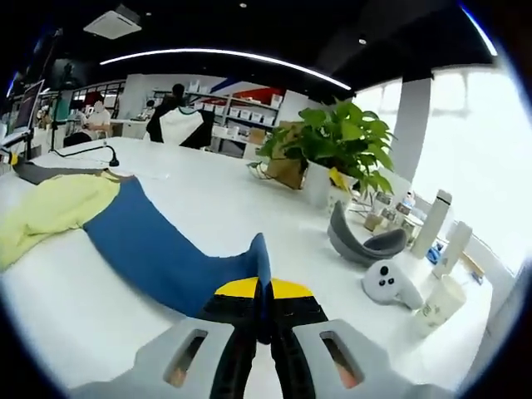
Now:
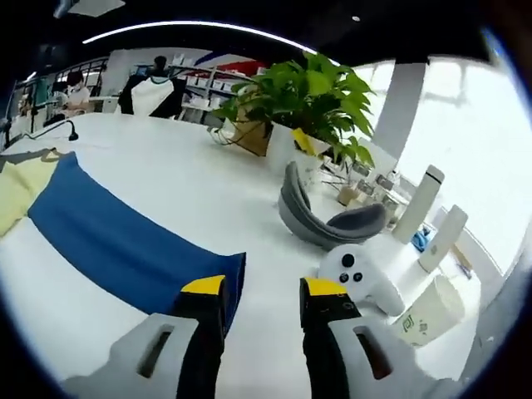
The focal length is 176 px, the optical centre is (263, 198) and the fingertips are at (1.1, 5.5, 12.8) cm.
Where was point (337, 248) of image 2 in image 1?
[376, 263]
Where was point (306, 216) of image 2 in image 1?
[353, 242]
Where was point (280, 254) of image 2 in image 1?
[334, 272]
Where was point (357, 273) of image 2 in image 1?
[391, 278]
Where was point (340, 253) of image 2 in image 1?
[378, 266]
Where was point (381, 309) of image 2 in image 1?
[406, 305]
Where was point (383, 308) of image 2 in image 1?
[408, 304]
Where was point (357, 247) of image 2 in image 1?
[389, 261]
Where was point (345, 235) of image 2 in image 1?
[379, 254]
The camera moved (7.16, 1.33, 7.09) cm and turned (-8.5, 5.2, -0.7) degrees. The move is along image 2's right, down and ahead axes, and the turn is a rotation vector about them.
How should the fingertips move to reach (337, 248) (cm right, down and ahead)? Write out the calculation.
In image 1: (376, 263)
Lens distortion: too large to triangulate
Depth ≈ 18.1 cm
Right of the camera ≈ 8.4 cm
Down from the camera ≈ 5.6 cm
Offset = (right, down, depth) - fingertips = (8.4, 5.6, 18.1) - (1.1, 5.5, 12.8) = (7.3, 0.1, 5.3) cm
Between the fingers? no
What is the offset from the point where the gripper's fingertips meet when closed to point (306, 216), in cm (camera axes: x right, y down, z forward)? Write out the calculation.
In image 1: (353, 242)
Lens distortion: too large to triangulate
Depth ≈ 21.0 cm
Right of the camera = (x - centre x) · depth / focal length = (306 - 263) · 21.0 / 176 = 5.1 cm
Down from the camera = (y - centre y) · depth / focal length = (216 - 198) · 21.0 / 176 = 2.1 cm
Offset = (right, down, depth) - fingertips = (5.1, 2.1, 21.0) - (1.1, 5.5, 12.8) = (4.0, -3.4, 8.2) cm
Between the fingers? no
